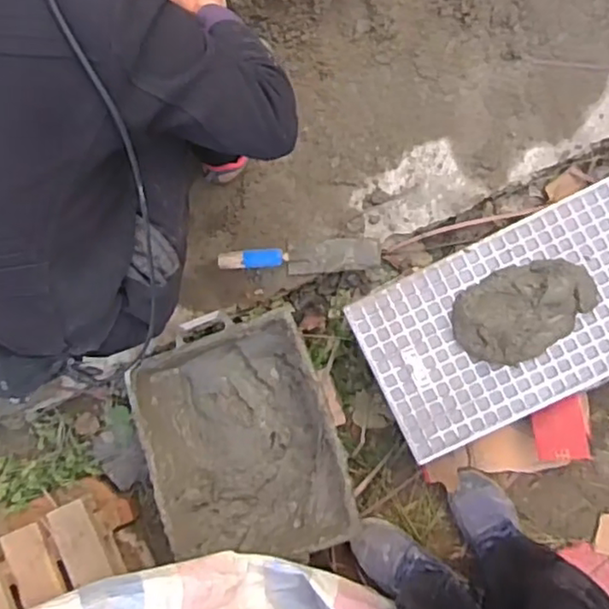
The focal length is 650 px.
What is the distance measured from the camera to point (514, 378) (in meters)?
1.118

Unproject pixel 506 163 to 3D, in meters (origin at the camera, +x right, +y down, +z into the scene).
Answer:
(0.379, -0.266, 1.193)

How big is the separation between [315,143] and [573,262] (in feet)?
1.674

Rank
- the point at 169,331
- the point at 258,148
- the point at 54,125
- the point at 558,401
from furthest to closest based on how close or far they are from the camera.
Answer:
the point at 169,331, the point at 558,401, the point at 258,148, the point at 54,125

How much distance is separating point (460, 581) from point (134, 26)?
100.8 centimetres

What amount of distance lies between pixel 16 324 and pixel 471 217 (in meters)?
0.808

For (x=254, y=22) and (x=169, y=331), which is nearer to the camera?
(x=254, y=22)

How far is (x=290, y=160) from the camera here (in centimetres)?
121.8

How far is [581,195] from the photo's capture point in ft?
3.626

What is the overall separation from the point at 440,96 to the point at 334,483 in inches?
28.81

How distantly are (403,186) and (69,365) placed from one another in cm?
66.1

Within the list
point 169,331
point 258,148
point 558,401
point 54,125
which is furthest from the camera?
point 169,331

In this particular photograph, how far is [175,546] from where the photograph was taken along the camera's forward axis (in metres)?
1.190

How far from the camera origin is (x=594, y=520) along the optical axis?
1243mm

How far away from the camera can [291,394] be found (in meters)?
1.256

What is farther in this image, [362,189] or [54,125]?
[362,189]

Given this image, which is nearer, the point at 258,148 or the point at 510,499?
the point at 258,148

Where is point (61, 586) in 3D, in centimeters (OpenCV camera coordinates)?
(-41.9, 48.0, 120.5)

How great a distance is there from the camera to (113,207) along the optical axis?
0.775 metres

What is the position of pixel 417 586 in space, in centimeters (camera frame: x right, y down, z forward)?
(17.8, 43.7, 107.9)

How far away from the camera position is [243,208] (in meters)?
1.234

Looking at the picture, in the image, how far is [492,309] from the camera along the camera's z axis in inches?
42.86

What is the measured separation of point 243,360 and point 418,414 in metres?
0.340
